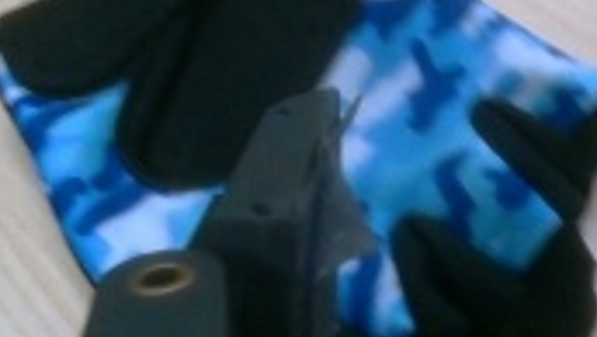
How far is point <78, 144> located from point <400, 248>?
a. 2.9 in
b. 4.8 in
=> a
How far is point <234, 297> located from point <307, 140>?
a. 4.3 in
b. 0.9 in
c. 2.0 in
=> b
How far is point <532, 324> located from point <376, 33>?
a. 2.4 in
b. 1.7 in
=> a
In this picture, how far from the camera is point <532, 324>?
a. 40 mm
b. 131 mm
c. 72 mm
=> b
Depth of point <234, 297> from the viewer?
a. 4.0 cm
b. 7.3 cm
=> b
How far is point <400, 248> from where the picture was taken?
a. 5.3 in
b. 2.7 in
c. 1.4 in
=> a
